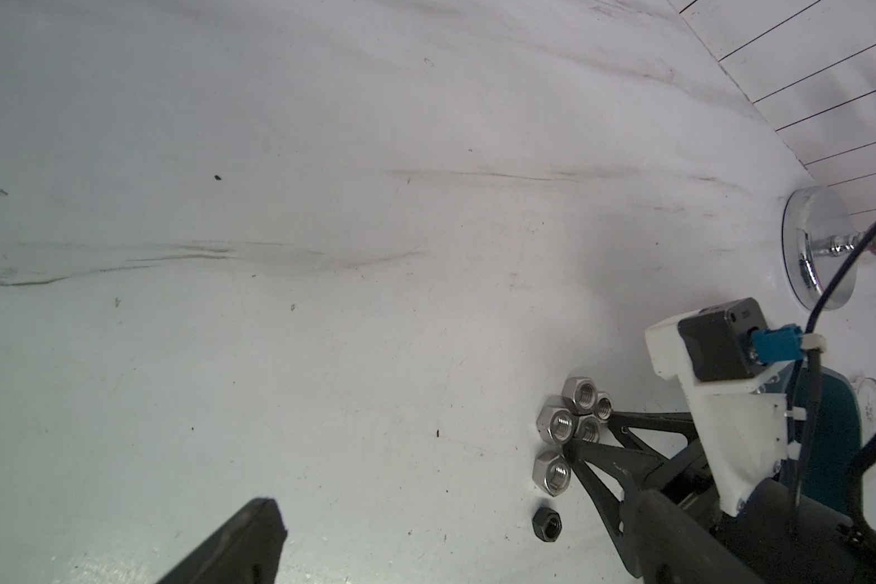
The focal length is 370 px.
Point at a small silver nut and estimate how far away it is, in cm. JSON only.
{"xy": [552, 471], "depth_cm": 26.4}
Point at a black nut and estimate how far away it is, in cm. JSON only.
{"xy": [545, 520], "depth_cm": 25.7}
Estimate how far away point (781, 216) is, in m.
0.455
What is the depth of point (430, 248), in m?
0.237
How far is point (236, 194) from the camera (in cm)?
18.9
